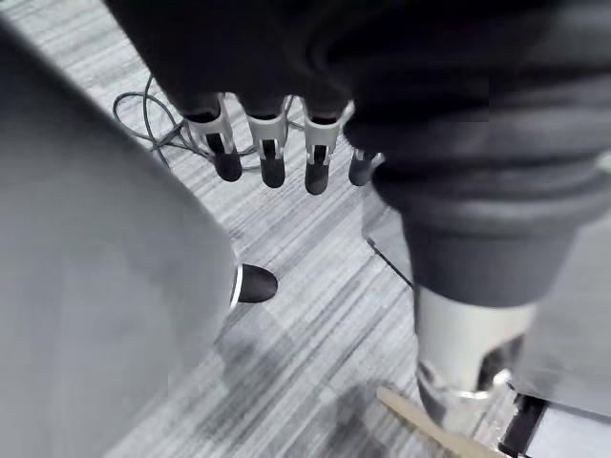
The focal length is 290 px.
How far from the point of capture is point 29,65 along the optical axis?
7.0 centimetres

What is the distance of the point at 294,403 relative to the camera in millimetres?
521

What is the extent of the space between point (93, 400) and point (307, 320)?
0.502m

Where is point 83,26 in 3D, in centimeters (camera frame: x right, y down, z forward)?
(-45.5, -41.5, 56.9)

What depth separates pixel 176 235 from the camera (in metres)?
0.126

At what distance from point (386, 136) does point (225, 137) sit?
11.0 cm

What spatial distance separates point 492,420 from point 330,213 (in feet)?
1.812

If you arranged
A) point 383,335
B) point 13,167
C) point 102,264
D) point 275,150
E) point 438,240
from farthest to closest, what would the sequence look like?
point 383,335 → point 275,150 → point 102,264 → point 13,167 → point 438,240

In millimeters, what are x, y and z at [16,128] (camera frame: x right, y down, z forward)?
(-72, -26, 70)

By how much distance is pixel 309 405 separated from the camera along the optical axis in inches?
20.74

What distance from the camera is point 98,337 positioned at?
74 millimetres

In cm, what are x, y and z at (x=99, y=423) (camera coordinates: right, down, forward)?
(-7.3, 6.4, 9.9)

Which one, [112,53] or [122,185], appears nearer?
[122,185]

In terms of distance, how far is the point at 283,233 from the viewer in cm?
58.8

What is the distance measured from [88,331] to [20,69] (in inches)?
2.57

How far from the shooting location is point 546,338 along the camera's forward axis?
43.9cm

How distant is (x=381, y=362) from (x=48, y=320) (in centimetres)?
58.4

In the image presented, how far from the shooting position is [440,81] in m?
0.038

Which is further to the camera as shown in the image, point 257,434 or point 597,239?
point 257,434

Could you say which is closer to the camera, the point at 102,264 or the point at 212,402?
the point at 102,264

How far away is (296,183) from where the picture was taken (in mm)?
619

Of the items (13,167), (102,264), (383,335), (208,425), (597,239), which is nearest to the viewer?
(13,167)

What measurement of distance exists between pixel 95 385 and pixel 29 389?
1.22 inches
